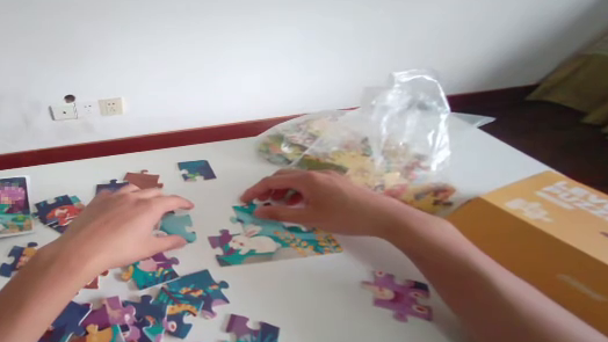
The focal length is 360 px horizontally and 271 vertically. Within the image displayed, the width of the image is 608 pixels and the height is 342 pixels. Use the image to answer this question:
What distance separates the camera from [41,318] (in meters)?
0.207

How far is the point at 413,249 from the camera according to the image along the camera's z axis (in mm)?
371

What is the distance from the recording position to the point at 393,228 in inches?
14.79

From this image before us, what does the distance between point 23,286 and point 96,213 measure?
0.321 feet

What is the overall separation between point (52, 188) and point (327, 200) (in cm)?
31.8

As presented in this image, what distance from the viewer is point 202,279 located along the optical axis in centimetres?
35.1

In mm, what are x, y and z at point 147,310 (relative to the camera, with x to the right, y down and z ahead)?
(-129, 169, 302)

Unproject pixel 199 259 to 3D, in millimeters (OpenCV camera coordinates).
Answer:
(-98, 121, 368)

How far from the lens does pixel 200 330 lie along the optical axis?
0.310 metres

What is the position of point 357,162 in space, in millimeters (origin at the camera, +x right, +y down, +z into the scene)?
(56, -13, 493)

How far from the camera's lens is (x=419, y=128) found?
1.830 ft

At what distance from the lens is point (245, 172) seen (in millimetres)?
498

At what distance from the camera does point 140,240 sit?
0.969 ft

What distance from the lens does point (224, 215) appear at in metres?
0.428
